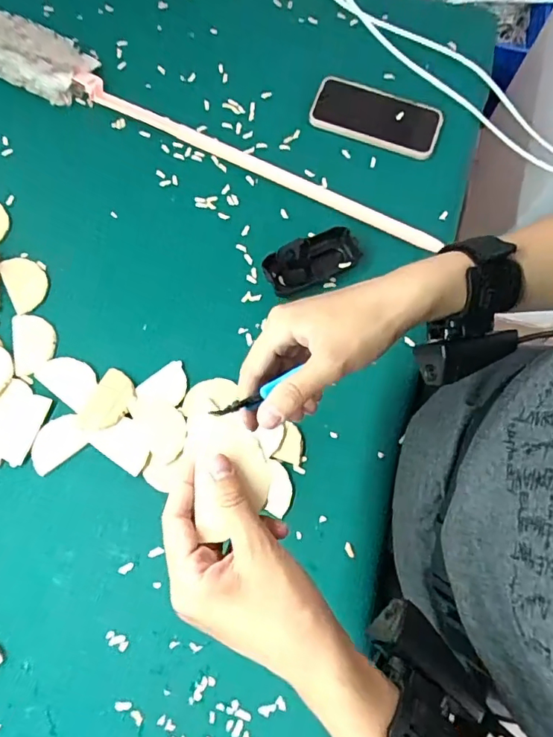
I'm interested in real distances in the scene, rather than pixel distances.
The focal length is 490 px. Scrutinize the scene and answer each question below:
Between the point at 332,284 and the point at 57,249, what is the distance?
32.1cm

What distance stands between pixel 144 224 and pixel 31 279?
0.466 ft

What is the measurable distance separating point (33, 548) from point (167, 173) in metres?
0.445

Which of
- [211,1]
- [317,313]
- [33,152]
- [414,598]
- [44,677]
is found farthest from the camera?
[211,1]

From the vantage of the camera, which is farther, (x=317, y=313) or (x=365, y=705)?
(x=317, y=313)

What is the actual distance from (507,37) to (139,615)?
5.649 ft

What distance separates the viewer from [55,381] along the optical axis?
1.677 ft

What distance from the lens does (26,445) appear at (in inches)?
19.28

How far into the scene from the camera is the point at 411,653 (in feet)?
0.908

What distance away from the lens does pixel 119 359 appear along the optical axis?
0.525 metres

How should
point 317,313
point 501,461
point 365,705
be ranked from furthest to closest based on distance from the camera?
1. point 317,313
2. point 501,461
3. point 365,705

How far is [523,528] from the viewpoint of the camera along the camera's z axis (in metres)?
0.228

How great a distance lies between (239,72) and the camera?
2.082 ft

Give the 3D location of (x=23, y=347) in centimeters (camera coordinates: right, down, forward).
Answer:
(-27.2, -2.3, 52.1)

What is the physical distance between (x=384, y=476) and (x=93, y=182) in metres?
0.485

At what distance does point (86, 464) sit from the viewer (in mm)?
484

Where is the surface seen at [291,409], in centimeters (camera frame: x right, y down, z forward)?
(0.9, 2.4, 28.3)

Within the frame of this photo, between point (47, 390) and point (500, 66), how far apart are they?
135.1 cm

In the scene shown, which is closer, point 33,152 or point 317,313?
point 317,313

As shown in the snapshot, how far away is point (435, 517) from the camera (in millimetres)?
357

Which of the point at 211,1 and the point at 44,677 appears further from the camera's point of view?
the point at 211,1

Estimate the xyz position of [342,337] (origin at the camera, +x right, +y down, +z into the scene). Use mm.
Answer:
(40, -19, 290)

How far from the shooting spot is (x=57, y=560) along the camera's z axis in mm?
462
